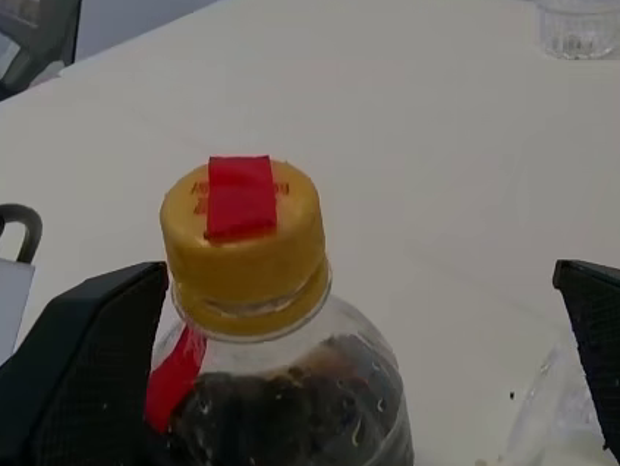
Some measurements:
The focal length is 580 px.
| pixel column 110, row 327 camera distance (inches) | 3.0 |
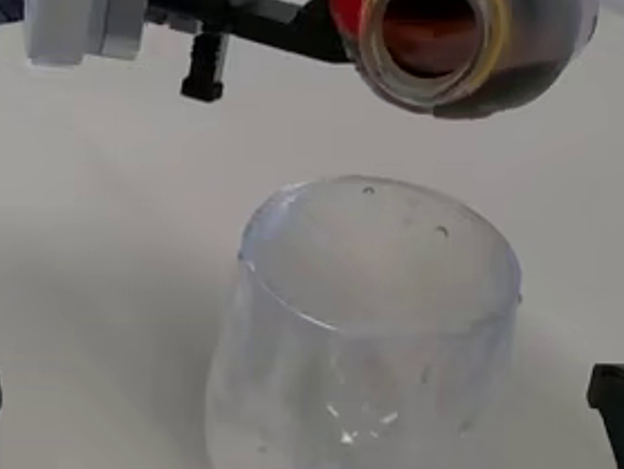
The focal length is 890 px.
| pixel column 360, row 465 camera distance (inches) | 7.6 |
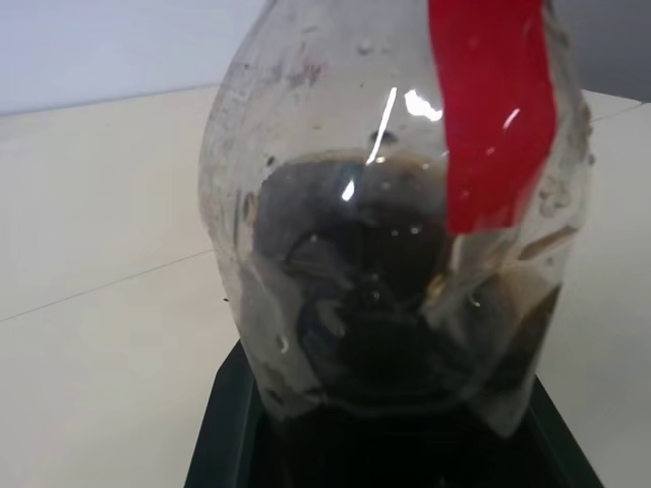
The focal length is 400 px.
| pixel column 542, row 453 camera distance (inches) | 2.4 |
